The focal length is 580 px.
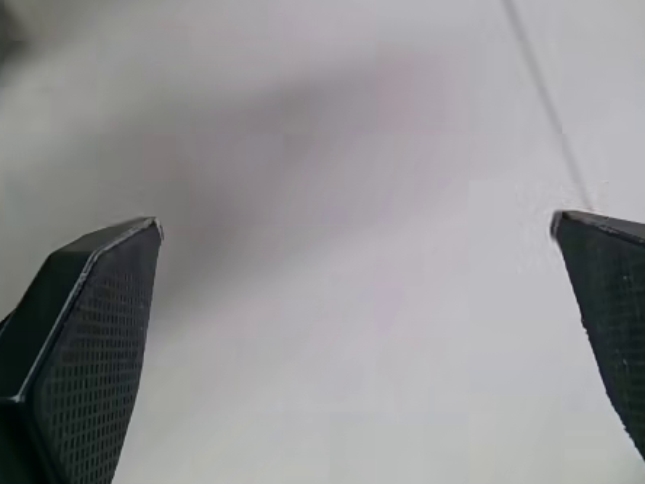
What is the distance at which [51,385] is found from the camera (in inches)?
2.36

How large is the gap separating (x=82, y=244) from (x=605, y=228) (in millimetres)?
78

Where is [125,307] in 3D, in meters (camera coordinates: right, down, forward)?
(-0.029, 0.010, 0.084)

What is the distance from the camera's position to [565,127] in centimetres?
34.0

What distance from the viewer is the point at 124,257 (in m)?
0.08

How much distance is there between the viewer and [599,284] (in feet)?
0.31

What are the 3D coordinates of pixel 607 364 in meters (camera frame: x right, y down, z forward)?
(0.043, 0.018, 0.091)

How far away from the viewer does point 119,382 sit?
3.14 inches

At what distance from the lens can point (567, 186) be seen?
0.32 metres

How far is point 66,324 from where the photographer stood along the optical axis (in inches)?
2.49

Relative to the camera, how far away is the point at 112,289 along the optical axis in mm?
77

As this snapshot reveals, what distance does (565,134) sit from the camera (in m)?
0.34

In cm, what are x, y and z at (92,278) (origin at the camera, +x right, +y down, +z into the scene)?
(-2.9, 0.5, 7.0)
